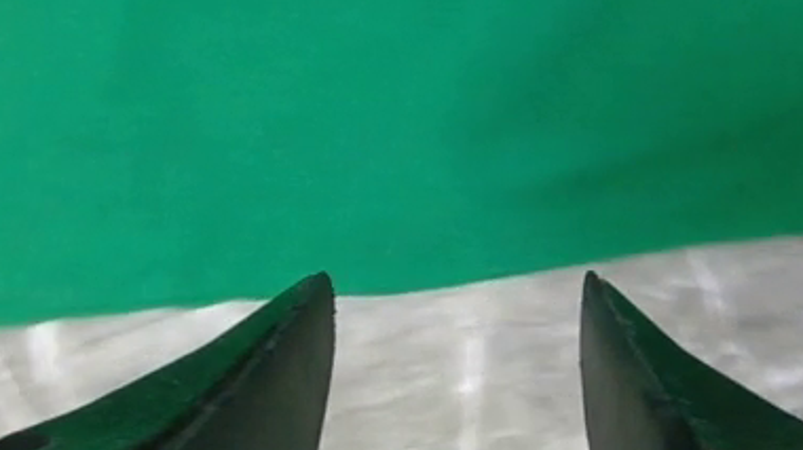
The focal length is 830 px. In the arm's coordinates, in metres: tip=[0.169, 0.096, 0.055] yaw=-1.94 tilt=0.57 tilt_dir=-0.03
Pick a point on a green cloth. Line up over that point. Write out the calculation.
Green cloth: pixel (197, 1)
Where the gripper would land: (509, 205)
Gap right in the image: about -0.075 m
Gap up in the image: about 0.046 m
Image right, in the arm's axes = (cos(yaw), sin(yaw)) = (cos(-1.94), sin(-1.94)) = (-0.361, -0.933)
Image up, in the arm's axes = (-sin(yaw), cos(yaw)) = (0.933, -0.361)
Move = gap right * image right + gap up * image up = -0.075 * (-0.361, -0.933) + 0.046 * (0.933, -0.361) = (0.070, 0.053) m
Target = tip + move = (0.169, 0.096) + (0.070, 0.053) = (0.239, 0.149) m
Distance to move = sqrt(0.070^2 + 0.053^2) = 0.088 m
Lined up before moving (within 0.02 m)? 0.088 >= 0.02, so no
